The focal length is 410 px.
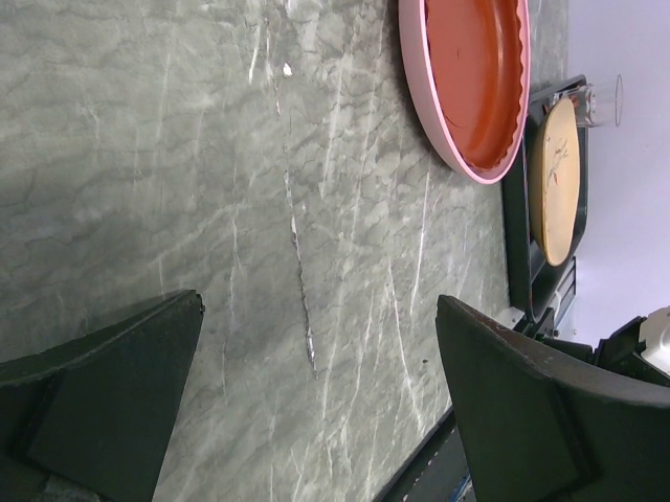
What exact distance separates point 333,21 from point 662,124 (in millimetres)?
611

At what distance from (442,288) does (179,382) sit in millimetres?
229

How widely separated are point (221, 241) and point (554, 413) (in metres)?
0.127

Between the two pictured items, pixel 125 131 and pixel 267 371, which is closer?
pixel 125 131

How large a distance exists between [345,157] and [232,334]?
4.26 inches

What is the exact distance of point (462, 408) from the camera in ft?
0.385

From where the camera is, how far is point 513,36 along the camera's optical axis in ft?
1.120

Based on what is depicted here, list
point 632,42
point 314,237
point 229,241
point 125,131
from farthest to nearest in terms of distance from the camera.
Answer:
point 632,42, point 314,237, point 229,241, point 125,131

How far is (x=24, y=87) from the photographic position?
110 mm

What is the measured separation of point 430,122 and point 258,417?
18.9 cm

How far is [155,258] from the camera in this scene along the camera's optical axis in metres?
0.141

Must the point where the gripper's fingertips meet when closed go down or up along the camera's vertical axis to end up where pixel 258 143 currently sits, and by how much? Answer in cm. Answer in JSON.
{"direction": "up", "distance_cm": 6.4}

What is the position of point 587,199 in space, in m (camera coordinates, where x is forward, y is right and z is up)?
(0.671, 0.421, 0.090)

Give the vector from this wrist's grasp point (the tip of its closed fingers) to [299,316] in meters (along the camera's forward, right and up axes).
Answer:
(0.049, -0.010, -0.013)

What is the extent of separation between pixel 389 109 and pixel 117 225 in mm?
172

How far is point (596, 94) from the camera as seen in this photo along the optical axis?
0.506 m

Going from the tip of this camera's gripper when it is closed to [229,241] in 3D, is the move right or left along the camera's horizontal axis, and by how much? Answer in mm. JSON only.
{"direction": "left", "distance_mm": 36}

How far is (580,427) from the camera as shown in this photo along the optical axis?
0.061 meters

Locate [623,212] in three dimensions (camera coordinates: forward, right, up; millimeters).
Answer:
(646, 462, 65)

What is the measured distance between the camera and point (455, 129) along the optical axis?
304mm

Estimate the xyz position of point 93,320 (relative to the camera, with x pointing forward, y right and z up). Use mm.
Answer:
(127, -75, -21)

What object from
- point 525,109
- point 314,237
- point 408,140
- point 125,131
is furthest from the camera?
point 525,109

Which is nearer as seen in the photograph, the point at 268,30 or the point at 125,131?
the point at 125,131

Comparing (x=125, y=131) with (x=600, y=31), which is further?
(x=600, y=31)

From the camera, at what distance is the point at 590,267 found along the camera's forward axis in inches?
27.76

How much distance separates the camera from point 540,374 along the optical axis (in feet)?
0.250

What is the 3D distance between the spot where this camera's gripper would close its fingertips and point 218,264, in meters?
0.043
